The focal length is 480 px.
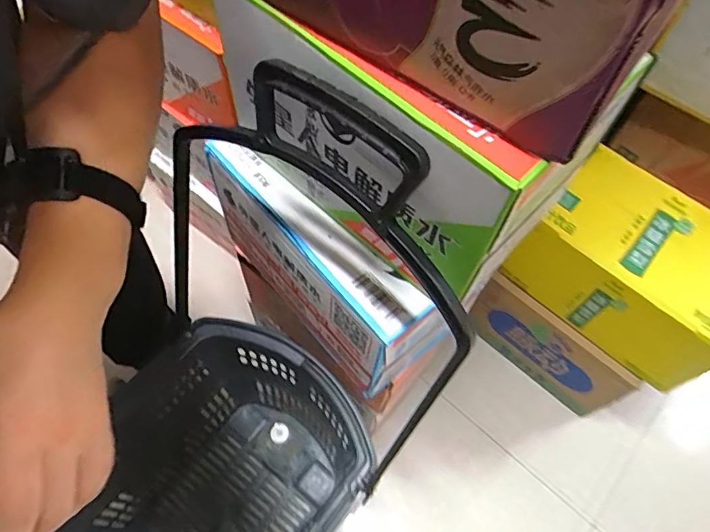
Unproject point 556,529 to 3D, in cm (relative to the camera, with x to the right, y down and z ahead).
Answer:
(41.2, 53.8, 95.9)

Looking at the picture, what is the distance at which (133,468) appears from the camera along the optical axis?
2.666 ft

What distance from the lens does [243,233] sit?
2.296 ft

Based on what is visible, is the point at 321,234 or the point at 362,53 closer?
the point at 362,53

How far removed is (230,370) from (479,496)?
23.03 inches

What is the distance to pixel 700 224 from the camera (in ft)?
2.641

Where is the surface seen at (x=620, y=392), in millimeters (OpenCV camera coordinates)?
(524, 251, 922)

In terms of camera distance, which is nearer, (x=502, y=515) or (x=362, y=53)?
(x=362, y=53)

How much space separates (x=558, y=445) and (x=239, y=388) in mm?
694

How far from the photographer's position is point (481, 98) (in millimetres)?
329

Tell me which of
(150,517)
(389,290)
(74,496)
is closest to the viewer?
(74,496)

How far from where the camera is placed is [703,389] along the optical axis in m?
1.376

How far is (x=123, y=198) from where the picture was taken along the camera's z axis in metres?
0.347

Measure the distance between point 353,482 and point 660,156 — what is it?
0.859m

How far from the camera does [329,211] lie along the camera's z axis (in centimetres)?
56.6

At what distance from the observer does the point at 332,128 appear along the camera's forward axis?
43.8 cm

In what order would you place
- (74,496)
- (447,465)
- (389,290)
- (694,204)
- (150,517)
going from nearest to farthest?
1. (74,496)
2. (389,290)
3. (694,204)
4. (150,517)
5. (447,465)

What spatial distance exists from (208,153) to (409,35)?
1.201 ft

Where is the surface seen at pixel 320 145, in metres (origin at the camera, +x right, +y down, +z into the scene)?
(-0.034, -0.119, 0.474)

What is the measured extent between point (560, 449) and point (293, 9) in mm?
1018

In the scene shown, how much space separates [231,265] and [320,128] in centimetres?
81.5

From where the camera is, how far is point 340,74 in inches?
15.16

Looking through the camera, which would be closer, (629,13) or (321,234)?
(629,13)
